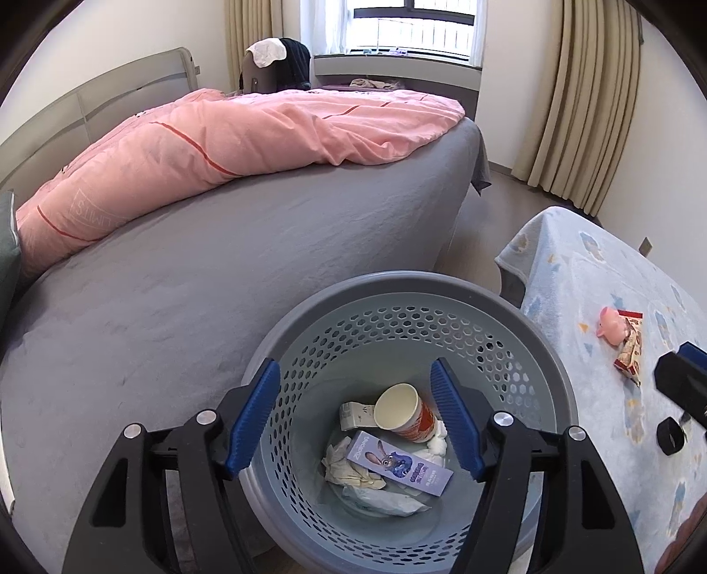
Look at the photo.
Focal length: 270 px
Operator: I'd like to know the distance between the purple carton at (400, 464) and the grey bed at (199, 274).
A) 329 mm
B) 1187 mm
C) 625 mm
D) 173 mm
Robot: A
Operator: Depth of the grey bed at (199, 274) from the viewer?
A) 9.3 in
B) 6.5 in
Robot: A
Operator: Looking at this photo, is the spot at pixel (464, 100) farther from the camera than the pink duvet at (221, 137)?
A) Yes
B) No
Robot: A
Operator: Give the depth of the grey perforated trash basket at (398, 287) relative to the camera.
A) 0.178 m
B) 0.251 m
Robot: B
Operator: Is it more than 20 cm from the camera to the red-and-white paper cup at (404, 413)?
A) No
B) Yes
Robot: B
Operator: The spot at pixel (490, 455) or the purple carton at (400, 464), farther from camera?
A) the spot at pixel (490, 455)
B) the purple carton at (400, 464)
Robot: B
